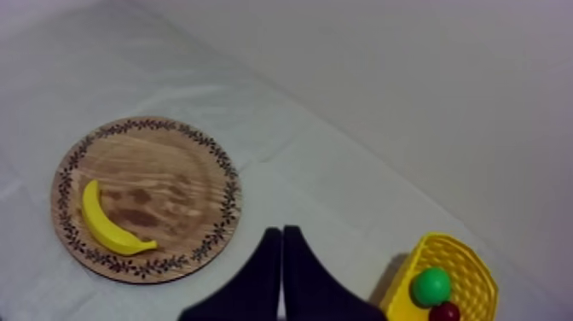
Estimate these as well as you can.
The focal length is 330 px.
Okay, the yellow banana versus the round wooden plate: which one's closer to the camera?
The yellow banana
